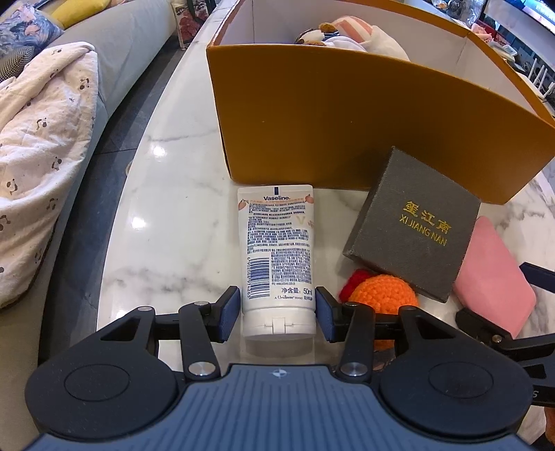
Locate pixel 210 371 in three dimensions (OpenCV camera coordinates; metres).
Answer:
(-0.017, 0.036, 0.060)

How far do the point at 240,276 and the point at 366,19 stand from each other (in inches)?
11.45

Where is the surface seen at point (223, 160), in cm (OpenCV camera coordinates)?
(-4.3, -5.9, 20.3)

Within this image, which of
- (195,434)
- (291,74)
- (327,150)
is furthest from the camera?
(327,150)

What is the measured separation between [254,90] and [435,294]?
0.472 ft

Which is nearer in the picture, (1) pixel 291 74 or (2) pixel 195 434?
(2) pixel 195 434

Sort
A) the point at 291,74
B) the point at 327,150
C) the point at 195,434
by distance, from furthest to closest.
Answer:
the point at 327,150, the point at 291,74, the point at 195,434

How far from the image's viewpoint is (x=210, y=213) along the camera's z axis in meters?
0.180

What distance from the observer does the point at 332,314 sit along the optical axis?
10.6cm

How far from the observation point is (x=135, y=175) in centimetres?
19.3

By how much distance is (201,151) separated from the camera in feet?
0.676

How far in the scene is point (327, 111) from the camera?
12.4cm

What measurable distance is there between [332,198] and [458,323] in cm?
13.3

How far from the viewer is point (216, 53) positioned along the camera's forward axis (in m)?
0.095

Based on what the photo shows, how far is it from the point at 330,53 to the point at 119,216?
18.1cm

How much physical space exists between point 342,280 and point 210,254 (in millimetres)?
88

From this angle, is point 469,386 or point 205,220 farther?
point 205,220

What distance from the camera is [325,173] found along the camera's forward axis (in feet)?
0.565

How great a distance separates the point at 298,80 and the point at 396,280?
0.368 ft

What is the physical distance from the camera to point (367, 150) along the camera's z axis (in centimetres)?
14.7

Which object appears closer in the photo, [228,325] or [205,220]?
[228,325]

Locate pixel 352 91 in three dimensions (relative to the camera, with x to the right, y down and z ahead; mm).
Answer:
(37, -70, 111)

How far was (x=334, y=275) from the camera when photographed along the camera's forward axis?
0.534 feet
